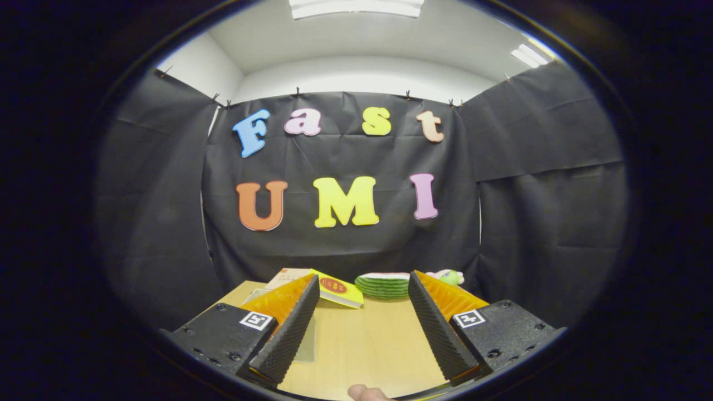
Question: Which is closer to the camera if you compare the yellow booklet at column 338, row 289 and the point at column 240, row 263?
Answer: yellow booklet at column 338, row 289

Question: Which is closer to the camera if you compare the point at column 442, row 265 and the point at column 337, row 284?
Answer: point at column 337, row 284

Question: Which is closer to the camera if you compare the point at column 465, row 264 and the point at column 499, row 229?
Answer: point at column 499, row 229

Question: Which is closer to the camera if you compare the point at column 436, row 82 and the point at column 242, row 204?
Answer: point at column 242, row 204

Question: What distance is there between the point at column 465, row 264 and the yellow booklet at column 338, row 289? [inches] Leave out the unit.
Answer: 33.6

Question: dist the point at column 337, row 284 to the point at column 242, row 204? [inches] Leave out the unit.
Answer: 29.5

